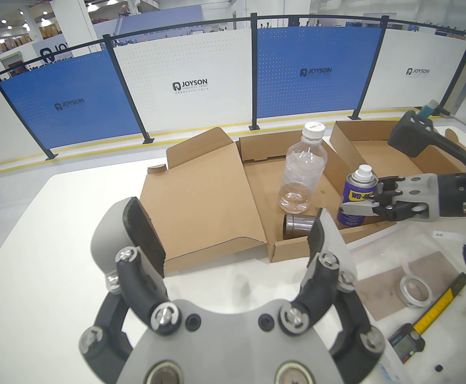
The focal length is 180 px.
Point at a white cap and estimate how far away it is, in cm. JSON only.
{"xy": [314, 131], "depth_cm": 24.8}
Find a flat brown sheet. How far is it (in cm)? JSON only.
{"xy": [413, 268], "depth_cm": 27.4}
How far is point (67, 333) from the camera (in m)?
0.25
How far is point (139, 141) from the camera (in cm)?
228.7
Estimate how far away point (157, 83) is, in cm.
188.1
